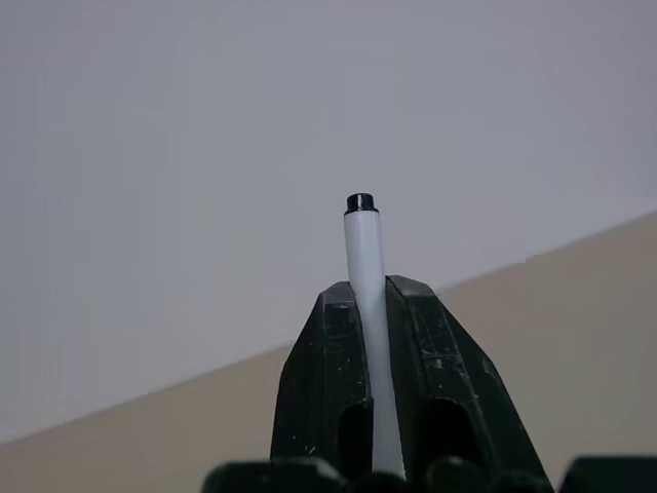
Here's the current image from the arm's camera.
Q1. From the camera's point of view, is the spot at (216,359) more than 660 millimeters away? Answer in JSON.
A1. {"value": false}

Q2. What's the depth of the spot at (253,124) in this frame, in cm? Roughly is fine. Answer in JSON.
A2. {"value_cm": 50}

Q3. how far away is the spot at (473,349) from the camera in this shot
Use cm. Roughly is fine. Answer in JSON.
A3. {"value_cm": 7}

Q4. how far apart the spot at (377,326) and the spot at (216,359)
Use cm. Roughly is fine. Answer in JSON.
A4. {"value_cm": 48}

